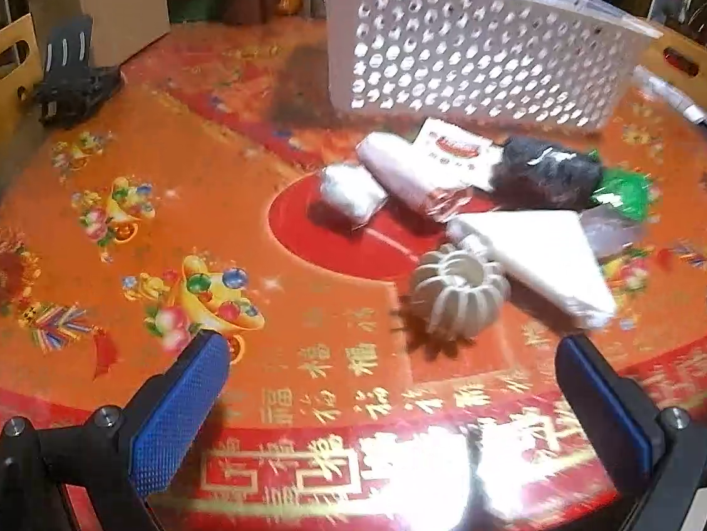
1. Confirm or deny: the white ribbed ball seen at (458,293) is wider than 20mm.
Yes.
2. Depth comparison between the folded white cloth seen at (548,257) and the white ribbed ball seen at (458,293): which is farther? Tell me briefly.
Looks like the folded white cloth.
